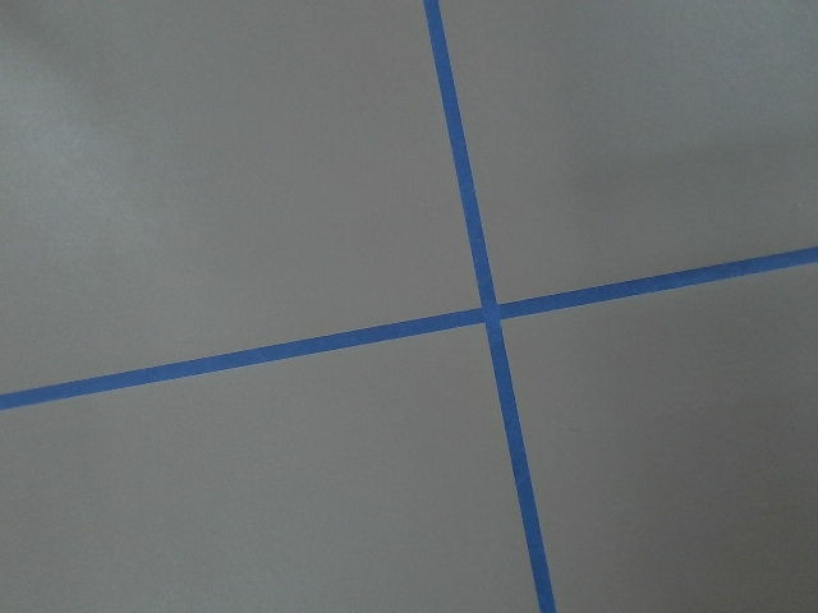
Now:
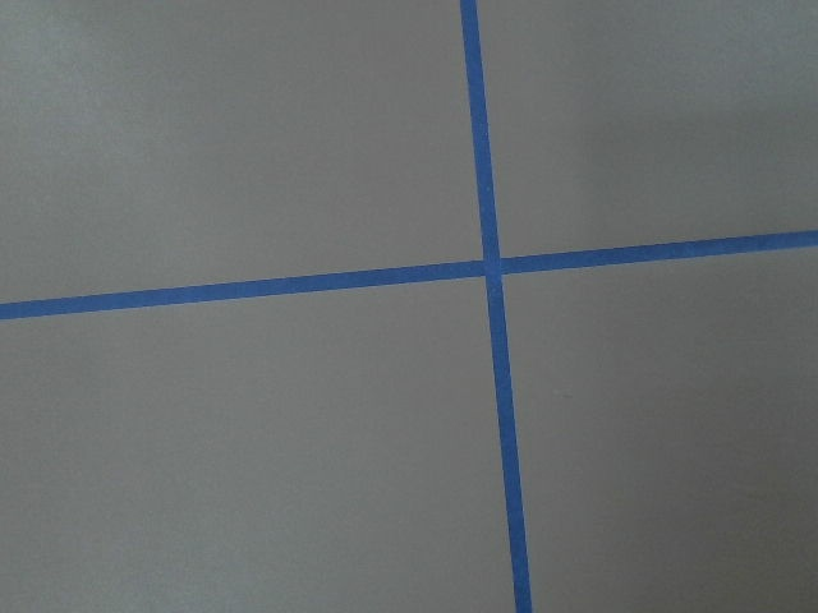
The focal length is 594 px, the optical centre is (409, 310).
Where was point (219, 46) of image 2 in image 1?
[217, 131]
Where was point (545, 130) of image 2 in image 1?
[527, 181]
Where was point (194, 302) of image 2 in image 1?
[210, 372]
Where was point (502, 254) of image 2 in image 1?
[499, 300]
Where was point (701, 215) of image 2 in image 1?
[683, 246]
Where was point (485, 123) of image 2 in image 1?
[470, 179]
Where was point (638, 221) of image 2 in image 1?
[624, 258]
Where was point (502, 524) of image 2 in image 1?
[525, 563]
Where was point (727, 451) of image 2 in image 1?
[736, 471]
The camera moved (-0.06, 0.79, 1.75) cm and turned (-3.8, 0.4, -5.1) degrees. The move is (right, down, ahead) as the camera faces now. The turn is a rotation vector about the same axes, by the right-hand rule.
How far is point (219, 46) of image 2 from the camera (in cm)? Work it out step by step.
Match in image 1: (217, 131)
Lens distortion: small
Without the rotation = (217, 131) rotated by (3.8, -0.4, 5.1) degrees = (227, 70)
Parallax in y = 70 - 46 = 24 px
Pixels from centre = 70 - 310 = -240 px
Depth = (focal length * move down - pixels from centre * move ahead) / parallax = (594 * 0.79 - (-240) * 1.75) / 24 = (469.26 - (-420)) / 24 = 889.26 / 24 = 37.1 cm
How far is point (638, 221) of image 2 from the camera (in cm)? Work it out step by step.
Match in image 1: (624, 258)
Lens distortion: small
Without the rotation = (624, 258) rotated by (3.8, -0.4, 5.1) degrees = (626, 238)
Parallax in y = 238 - 221 = 17 px
Pixels from centre = 238 - 310 = -72 px
Depth = (focal length * move down - pixels from centre * move ahead) / parallax = (594 * 0.79 - (-72) * 1.75) / 17 = (469.26 - (-126)) / 17 = 595.26 / 17 = 35.0 cm
